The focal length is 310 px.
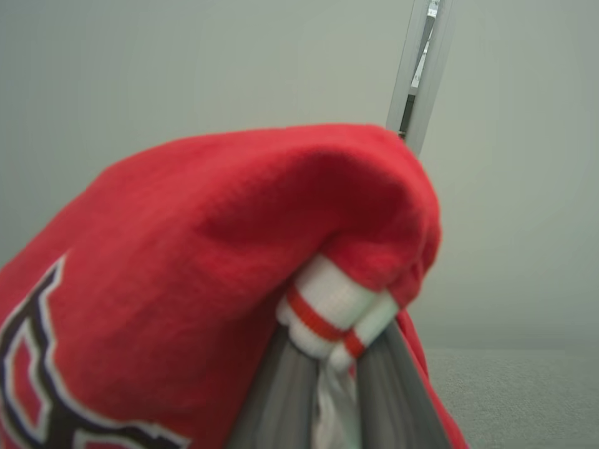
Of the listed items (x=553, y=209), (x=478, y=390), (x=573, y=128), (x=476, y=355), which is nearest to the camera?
(x=478, y=390)

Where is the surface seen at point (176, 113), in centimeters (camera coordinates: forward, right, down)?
(55.1, -21.5, -19.5)

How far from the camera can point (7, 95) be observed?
516 millimetres

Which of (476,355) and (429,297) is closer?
(476,355)

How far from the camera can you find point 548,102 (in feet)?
1.917

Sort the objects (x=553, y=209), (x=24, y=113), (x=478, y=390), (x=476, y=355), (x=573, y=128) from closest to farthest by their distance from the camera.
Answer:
(x=478, y=390)
(x=476, y=355)
(x=24, y=113)
(x=573, y=128)
(x=553, y=209)

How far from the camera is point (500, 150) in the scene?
0.617 metres

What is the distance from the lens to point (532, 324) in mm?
793

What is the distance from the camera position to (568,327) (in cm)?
81.1

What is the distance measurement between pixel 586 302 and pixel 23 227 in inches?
53.71

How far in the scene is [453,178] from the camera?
635mm

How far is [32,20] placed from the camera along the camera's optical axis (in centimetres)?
48.0

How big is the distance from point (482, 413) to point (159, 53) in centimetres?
70.4

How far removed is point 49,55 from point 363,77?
52.3 centimetres

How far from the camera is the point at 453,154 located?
61.5 centimetres

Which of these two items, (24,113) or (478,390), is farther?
(24,113)

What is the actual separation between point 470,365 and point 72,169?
739 millimetres

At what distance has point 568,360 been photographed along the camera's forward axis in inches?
18.09

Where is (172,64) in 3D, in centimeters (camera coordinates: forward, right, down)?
(52.3, -21.2, -26.9)

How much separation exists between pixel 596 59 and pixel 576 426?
69.4cm

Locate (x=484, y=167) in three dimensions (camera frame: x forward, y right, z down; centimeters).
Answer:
(62.8, 40.3, -12.4)

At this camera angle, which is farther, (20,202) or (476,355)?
(20,202)

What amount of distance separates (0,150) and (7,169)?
3.4 centimetres
